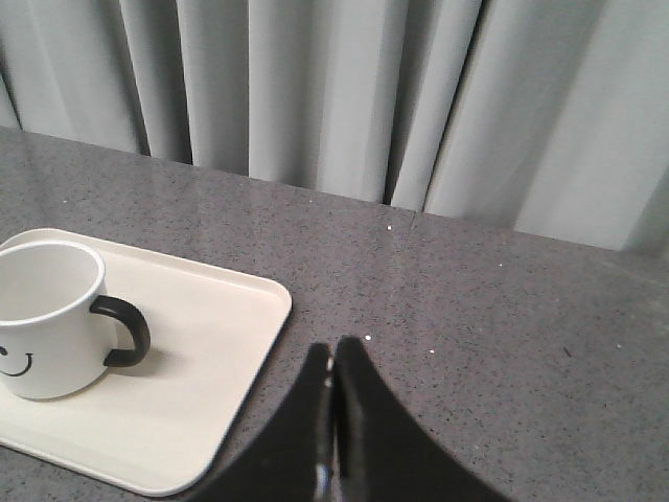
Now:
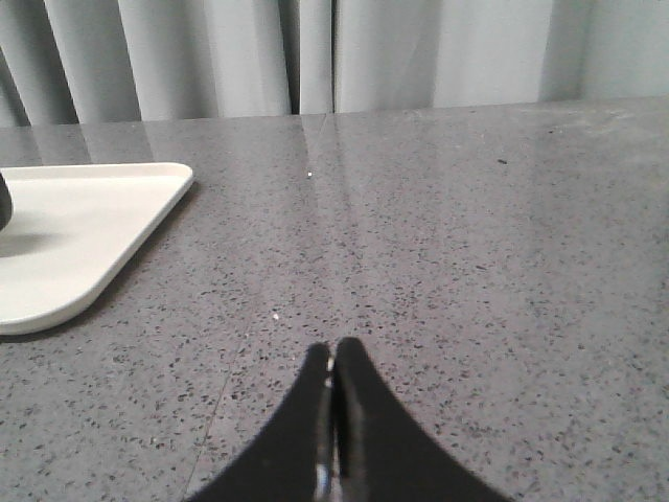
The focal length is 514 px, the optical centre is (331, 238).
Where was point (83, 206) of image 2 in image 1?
[196, 316]
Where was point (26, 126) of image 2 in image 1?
[146, 155]
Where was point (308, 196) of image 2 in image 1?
[384, 354]
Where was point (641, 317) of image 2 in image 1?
out of view
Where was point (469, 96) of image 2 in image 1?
[557, 223]
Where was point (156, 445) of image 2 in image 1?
out of view
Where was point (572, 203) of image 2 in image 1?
[614, 443]
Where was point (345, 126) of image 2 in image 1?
[430, 240]
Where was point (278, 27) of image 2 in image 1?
[390, 128]
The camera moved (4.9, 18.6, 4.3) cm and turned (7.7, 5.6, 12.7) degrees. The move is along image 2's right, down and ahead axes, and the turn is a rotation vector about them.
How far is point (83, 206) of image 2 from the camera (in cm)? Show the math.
Same point in image 1: (196, 316)
Lens distortion: small
Without the rotation = (196, 316) rotated by (-7.7, -5.6, -12.7) degrees = (165, 427)
Parallax in y = 427 - 206 = 221 px
Pixels from centre = 427 - 238 = 189 px
Depth = (focal length * move down - pixels from centre * move ahead) / parallax = (514 * 18.6 - 189 * 4.3) / 221 = (9560.4 - 812.7) / 221 = 8747.7 / 221 = 39.6 cm
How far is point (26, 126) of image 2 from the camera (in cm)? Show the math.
Same point in image 1: (146, 155)
Lens distortion: small
Without the rotation = (146, 155) rotated by (-7.7, -5.6, -12.7) degrees = (82, 272)
Parallax in y = 272 - 126 = 146 px
Pixels from centre = 272 - 238 = 34 px
Depth = (focal length * move down - pixels from centre * move ahead) / parallax = (514 * 18.6 - 34 * 4.3) / 146 = (9560.4 - 146.2) / 146 = 9414.2 / 146 = 64.5 cm
